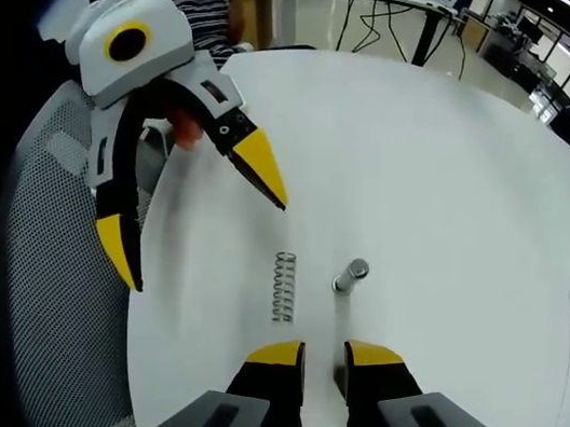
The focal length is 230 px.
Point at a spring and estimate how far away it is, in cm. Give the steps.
Pixel: (284, 263)
Edges: (282, 322), (285, 252)
Apparent span = sqrt((285 - 282)**2 + (322 - 252)**2) = 70 px
True span ~ 5.5 cm
Distance from the camera = focal length * true span / apparent span = 230 * 5.5 / 70 = 18.1 cm
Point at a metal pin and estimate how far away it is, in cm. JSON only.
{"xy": [356, 271], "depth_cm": 12.0}
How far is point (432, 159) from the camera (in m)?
0.228
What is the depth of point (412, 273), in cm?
18.1
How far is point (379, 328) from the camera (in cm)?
16.5
